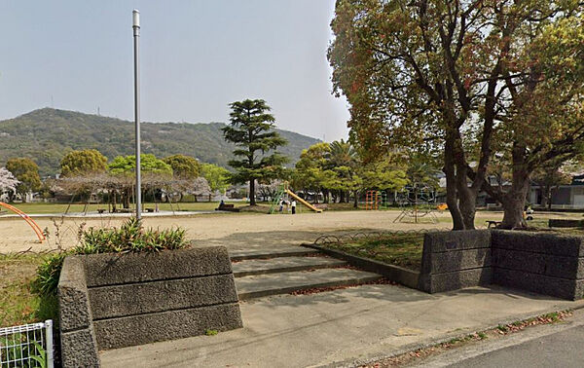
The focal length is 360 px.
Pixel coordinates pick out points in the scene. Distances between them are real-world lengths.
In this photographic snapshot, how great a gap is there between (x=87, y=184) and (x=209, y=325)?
2421 cm

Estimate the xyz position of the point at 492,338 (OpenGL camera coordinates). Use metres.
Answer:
(2.30, -1.77, -4.19)

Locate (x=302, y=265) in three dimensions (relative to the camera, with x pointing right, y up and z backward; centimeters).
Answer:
(20, -162, -727)

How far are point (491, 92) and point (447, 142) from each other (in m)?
1.73

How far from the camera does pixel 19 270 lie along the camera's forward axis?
4871 mm

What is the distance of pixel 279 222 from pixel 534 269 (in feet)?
44.0

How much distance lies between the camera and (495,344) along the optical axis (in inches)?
158

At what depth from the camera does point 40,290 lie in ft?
13.1

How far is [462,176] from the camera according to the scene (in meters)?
8.77

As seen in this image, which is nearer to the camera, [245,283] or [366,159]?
[245,283]

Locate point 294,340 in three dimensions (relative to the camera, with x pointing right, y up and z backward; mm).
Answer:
(26, -1692, -3953)

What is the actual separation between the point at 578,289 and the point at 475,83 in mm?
5021

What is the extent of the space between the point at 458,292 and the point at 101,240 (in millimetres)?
5262

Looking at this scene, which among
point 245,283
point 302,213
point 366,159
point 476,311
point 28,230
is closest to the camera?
point 476,311

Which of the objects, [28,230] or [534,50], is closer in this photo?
[534,50]

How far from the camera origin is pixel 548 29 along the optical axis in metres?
6.16

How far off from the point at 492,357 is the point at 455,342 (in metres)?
0.43

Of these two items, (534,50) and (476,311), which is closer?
(476,311)

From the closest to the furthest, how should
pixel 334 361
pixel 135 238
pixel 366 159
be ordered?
pixel 334 361 < pixel 135 238 < pixel 366 159

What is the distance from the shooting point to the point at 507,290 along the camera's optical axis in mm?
6027

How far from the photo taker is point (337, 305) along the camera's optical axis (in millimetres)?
5211

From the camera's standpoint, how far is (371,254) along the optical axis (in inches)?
308

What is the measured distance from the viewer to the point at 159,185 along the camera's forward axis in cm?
2755
